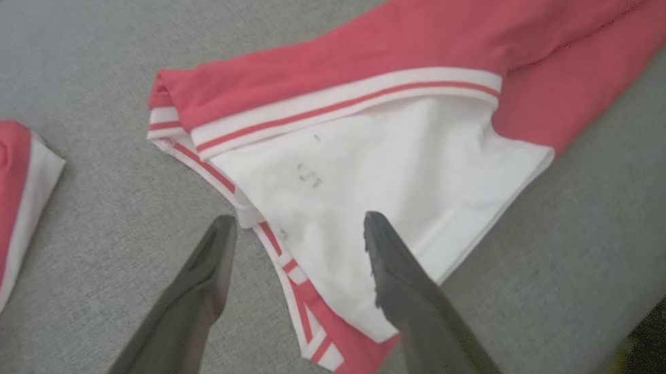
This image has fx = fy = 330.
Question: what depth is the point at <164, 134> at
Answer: 17.0 cm

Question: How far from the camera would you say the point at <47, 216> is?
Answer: 16.2 cm

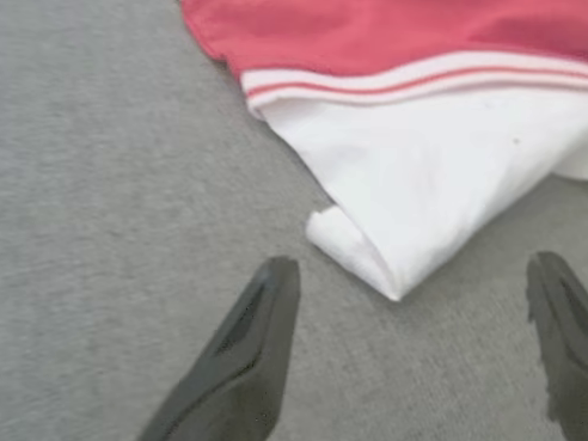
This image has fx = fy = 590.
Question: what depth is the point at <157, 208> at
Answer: 17.8 cm

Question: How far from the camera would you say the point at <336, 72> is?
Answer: 22.0 cm

